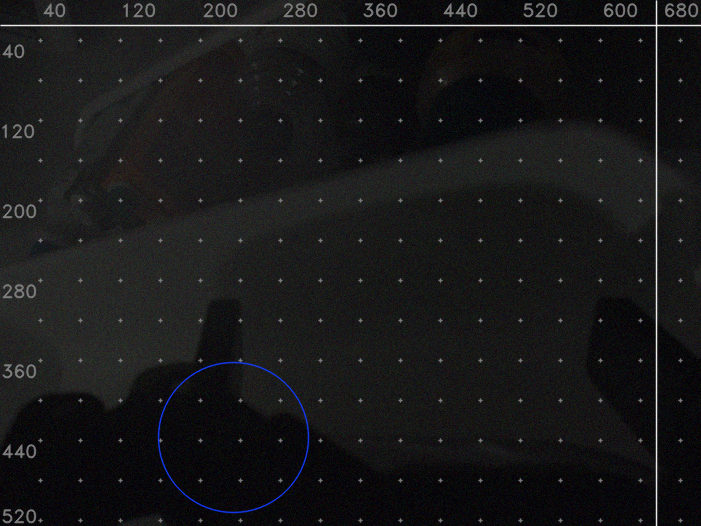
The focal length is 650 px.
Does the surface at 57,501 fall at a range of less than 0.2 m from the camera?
Yes.
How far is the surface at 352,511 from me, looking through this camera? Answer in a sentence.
The distance from the camera to the surface at 352,511 comes out to 0.080 m.
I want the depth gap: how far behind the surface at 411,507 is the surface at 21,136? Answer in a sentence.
The front-to-back separation from the surface at 411,507 back to the surface at 21,136 is 0.766 m.
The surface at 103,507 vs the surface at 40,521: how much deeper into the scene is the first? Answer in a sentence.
The surface at 103,507 sits deeper in the scene than the surface at 40,521, by 0.029 m.
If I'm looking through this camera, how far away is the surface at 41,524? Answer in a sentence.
The surface at 41,524 lies at roughly 0.080 m from the camera.
